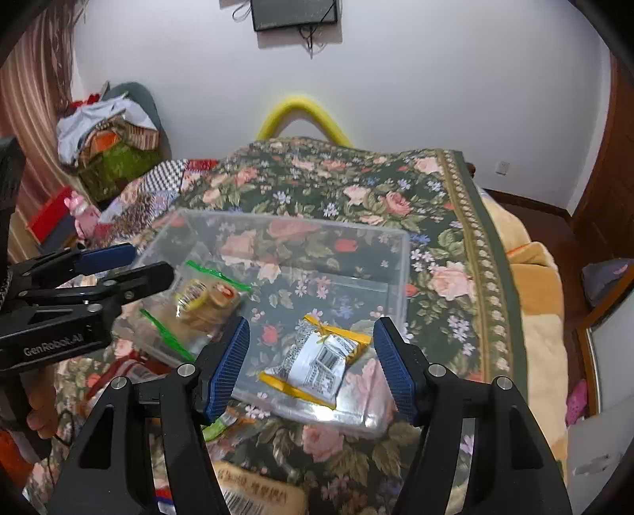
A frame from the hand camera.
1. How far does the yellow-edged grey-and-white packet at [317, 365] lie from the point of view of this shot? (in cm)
17.5 centimetres
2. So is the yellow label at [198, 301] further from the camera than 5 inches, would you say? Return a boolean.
true
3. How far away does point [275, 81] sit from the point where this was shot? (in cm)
99.2 centimetres
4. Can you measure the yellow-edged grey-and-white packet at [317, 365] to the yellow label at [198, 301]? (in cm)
12.3 centimetres
